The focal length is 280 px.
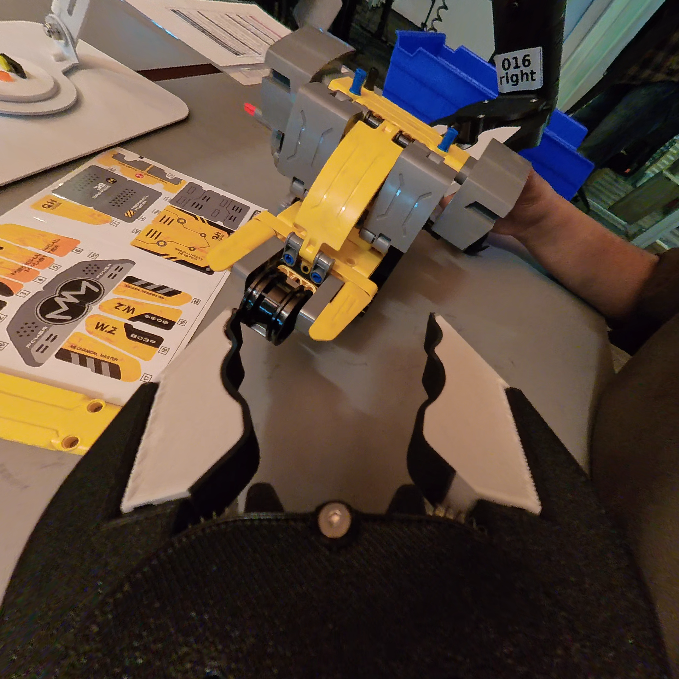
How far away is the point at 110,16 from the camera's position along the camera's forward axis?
1.091ft

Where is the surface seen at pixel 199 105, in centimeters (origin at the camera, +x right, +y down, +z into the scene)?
(-14.8, -24.8, 30.2)

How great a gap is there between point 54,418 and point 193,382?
3.55 inches

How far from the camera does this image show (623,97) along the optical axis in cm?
132.6

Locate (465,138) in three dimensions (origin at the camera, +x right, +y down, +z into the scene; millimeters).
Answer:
(115, -183, 259)

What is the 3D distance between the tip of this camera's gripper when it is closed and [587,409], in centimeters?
26.7

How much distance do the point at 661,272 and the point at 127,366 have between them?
0.52 meters

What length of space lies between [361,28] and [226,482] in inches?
216.33

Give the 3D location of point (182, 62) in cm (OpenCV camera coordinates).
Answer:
(-18.6, -32.8, 33.7)

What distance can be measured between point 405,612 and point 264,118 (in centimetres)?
18.3

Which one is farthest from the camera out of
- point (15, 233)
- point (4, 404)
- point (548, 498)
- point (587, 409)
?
point (587, 409)

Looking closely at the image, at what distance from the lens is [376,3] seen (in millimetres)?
3923

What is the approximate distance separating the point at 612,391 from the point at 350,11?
4.47 m

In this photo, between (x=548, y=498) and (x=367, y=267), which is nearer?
(x=548, y=498)

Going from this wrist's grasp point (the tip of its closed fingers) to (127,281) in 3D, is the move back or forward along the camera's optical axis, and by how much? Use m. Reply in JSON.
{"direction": "forward", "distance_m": 0.023}

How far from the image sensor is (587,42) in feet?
12.90

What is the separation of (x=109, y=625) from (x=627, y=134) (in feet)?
7.13

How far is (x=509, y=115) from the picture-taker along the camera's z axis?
22.7 centimetres

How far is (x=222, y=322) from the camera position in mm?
115

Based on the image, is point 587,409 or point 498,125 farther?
point 587,409

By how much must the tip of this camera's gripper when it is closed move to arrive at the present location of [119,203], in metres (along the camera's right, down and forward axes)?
(-0.158, -0.083, 0.051)

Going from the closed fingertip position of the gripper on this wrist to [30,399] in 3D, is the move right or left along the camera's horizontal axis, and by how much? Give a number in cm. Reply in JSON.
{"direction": "left", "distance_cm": 13.6}

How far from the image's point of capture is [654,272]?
331mm

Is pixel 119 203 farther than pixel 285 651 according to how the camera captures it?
Yes

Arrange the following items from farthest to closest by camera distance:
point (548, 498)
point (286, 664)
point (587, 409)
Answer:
1. point (587, 409)
2. point (548, 498)
3. point (286, 664)

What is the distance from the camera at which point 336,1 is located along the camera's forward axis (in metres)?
2.17

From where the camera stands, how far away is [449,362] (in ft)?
0.32
